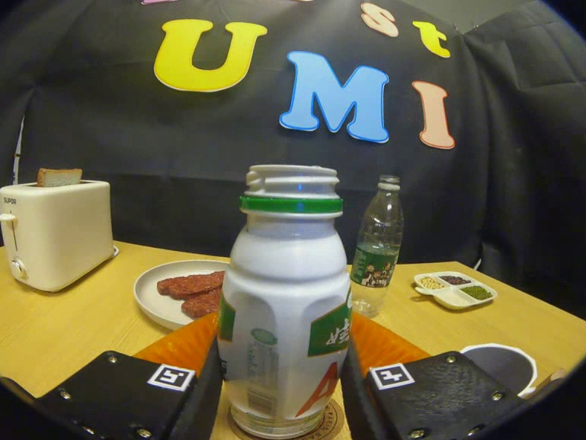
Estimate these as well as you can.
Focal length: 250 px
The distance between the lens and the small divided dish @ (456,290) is 381 millimetres.
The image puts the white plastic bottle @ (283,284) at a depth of 85 millimetres.
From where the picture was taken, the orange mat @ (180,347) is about 92 millimetres away.
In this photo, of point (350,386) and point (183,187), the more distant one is point (183,187).
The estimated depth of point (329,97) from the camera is 646 millimetres.
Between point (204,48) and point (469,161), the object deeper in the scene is point (469,161).
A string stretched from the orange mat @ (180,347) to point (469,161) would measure 1013 millimetres.
